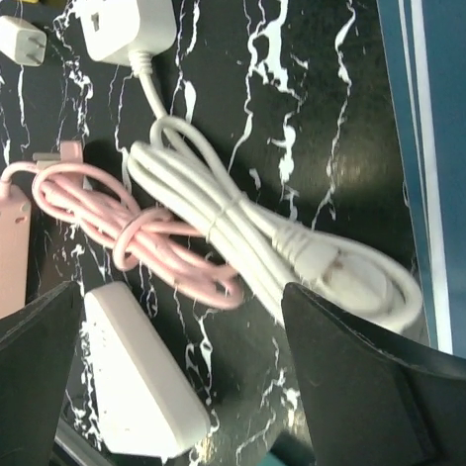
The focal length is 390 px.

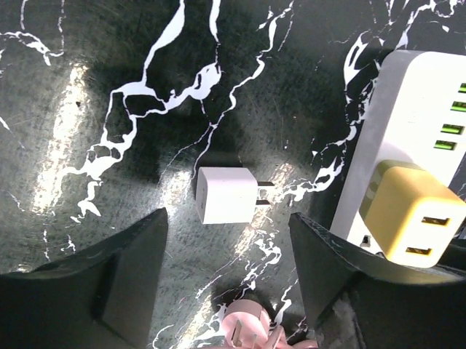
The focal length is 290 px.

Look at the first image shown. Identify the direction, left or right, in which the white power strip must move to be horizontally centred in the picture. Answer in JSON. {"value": "right"}
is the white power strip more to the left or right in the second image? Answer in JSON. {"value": "right"}
